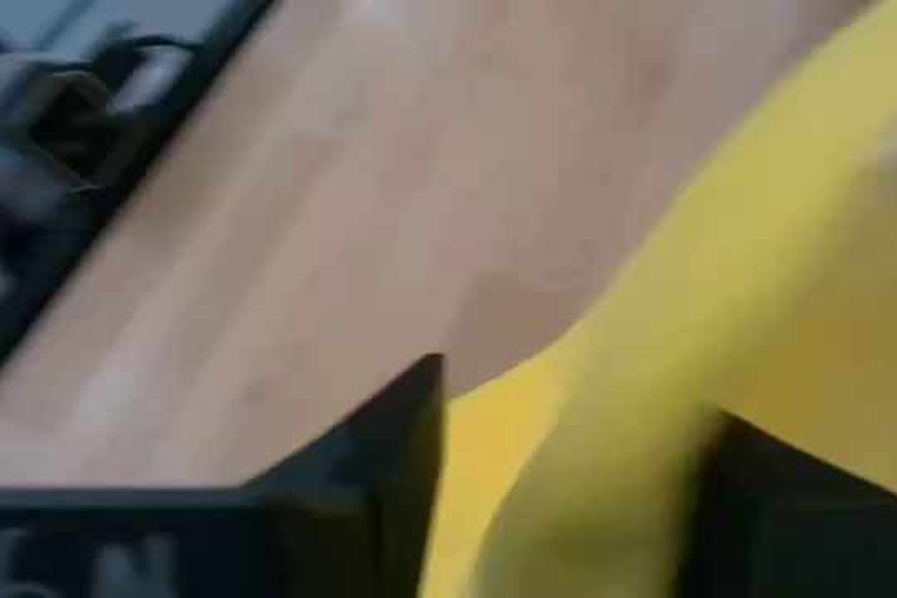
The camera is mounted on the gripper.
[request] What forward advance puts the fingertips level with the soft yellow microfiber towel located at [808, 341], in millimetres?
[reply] approximately 68 millimetres
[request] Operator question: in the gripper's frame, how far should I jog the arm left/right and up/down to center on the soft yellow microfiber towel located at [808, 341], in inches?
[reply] 3.9 inches right, 0.8 inches down
